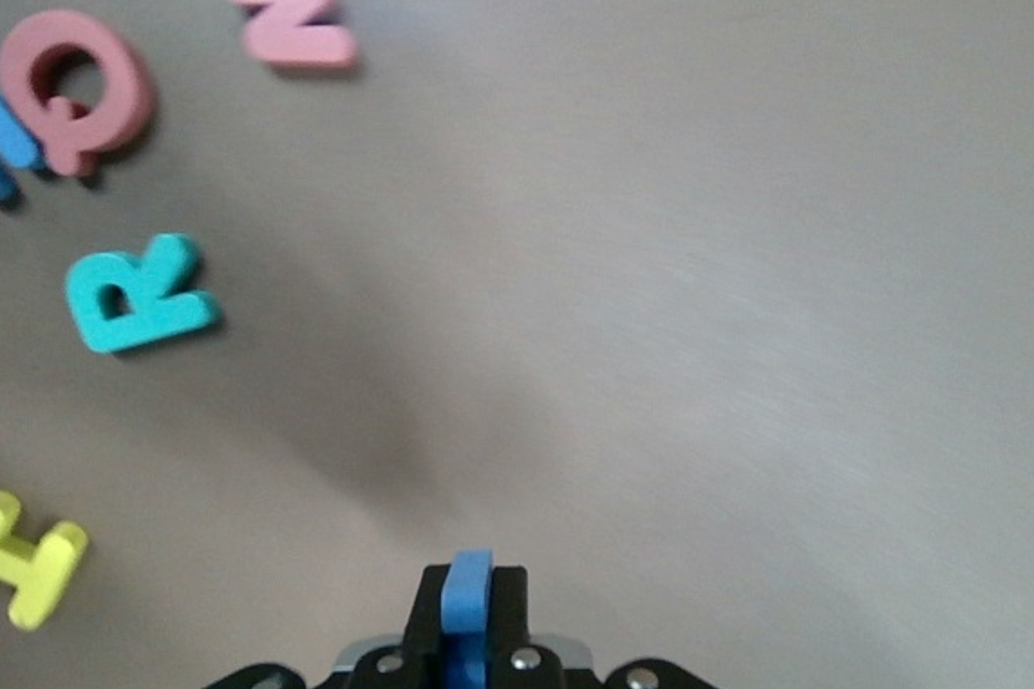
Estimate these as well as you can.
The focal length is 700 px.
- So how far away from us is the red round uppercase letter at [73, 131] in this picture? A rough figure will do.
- roughly 17 cm
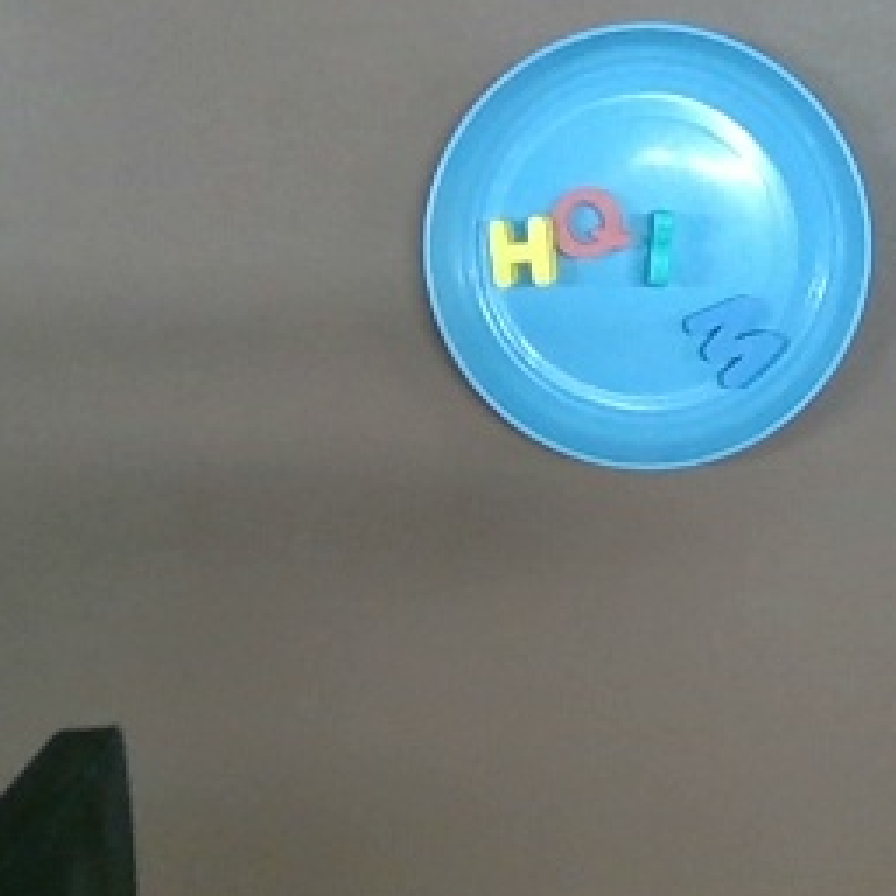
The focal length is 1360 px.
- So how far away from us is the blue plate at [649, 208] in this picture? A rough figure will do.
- roughly 62 cm
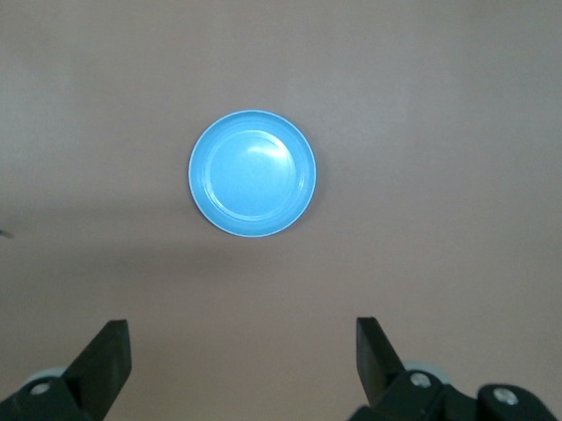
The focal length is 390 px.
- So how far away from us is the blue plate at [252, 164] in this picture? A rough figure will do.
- roughly 62 cm
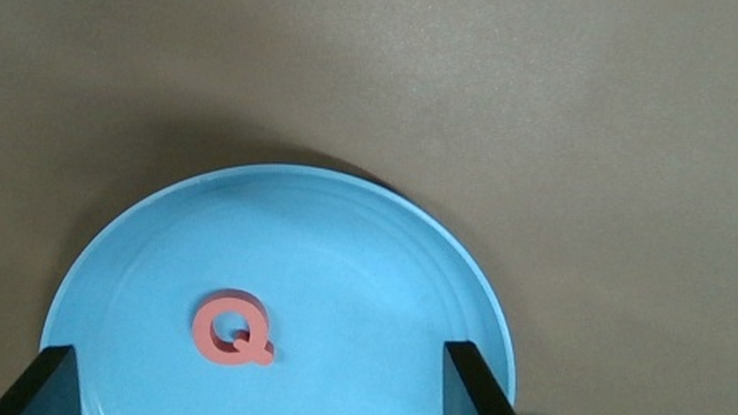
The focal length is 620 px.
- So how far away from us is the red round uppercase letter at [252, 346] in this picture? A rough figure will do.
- roughly 27 cm
